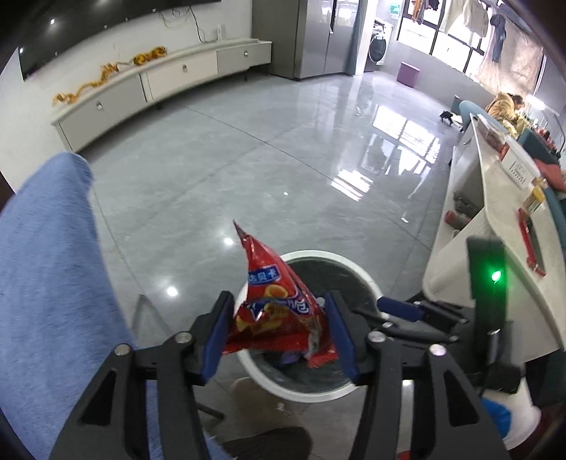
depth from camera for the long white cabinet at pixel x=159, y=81 I'd estimate 96.7 cm.
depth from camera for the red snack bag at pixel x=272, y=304 I'd estimate 10.8 cm.
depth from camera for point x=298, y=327 I'd estimate 11.6 cm.
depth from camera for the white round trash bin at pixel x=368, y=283 I'd estimate 33.2 cm.
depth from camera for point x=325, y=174 I'd estimate 85.0 cm.
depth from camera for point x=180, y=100 I'd estimate 127.6 cm.
